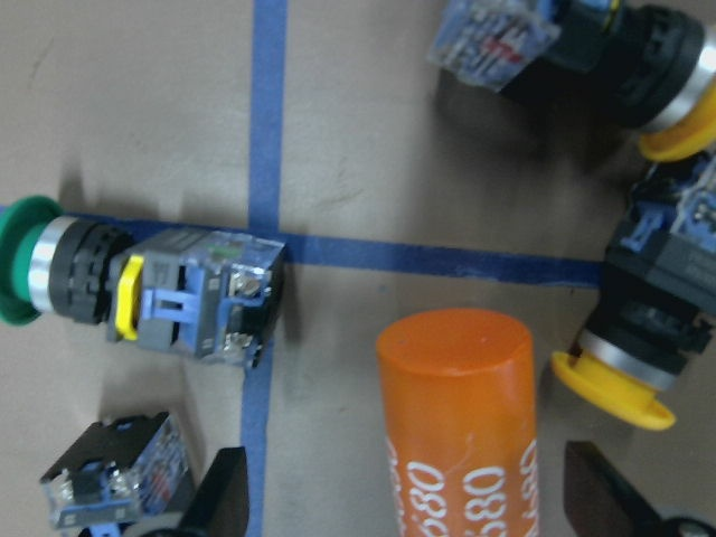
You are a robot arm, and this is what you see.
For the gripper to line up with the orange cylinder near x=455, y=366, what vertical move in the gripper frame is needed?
34 millimeters up
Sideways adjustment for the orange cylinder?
13 millimeters right
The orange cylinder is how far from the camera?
approx. 139 millimeters
